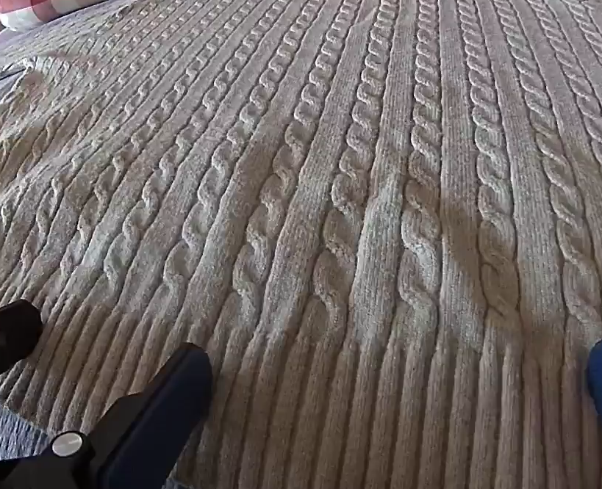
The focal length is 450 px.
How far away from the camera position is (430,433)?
97 millimetres

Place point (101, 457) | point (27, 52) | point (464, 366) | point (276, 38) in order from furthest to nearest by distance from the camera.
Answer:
point (27, 52)
point (276, 38)
point (464, 366)
point (101, 457)

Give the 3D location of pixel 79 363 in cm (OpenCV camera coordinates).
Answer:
(-7.3, 3.8, 13.0)

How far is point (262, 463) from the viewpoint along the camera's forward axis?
10.1 centimetres

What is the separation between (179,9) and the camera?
1.204 feet

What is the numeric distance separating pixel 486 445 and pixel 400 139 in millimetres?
124

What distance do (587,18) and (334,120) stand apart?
22.2cm

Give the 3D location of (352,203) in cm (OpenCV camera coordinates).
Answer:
(1.7, -1.4, 15.3)

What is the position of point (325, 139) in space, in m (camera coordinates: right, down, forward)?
(0.009, -0.043, 0.183)

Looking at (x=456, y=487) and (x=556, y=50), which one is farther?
(x=556, y=50)

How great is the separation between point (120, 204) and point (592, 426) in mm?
178

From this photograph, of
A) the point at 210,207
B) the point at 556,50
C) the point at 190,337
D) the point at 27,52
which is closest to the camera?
the point at 190,337

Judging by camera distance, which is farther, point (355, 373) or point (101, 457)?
point (355, 373)

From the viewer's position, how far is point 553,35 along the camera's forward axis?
9.20 inches

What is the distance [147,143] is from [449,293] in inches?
6.03

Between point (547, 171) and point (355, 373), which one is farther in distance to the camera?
point (547, 171)

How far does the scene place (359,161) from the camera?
0.17 metres

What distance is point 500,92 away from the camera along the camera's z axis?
0.632 ft

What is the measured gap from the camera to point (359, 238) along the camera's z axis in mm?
142

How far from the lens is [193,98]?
22.9cm

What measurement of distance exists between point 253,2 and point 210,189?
247mm

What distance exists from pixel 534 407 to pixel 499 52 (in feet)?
0.67

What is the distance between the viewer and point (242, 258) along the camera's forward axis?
0.14 m
